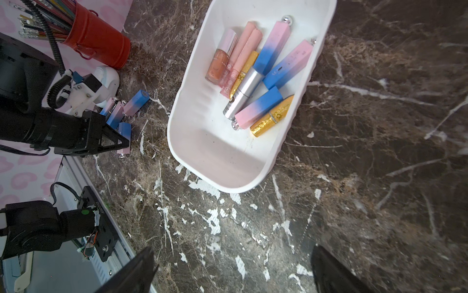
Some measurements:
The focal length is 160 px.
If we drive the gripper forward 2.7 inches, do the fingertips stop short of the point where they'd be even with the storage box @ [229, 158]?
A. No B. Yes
B. Yes
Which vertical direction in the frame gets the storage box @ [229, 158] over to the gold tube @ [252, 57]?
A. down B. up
B. up
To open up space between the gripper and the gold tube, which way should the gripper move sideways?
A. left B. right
A. left
